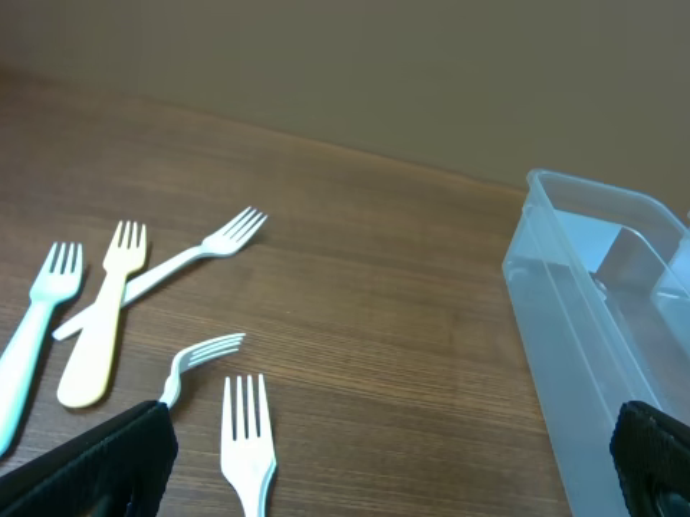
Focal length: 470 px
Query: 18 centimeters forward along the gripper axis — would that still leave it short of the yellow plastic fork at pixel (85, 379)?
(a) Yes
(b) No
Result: b
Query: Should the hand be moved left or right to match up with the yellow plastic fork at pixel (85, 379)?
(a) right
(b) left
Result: b
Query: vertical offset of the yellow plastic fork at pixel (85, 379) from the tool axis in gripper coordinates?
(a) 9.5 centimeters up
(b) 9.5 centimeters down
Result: b
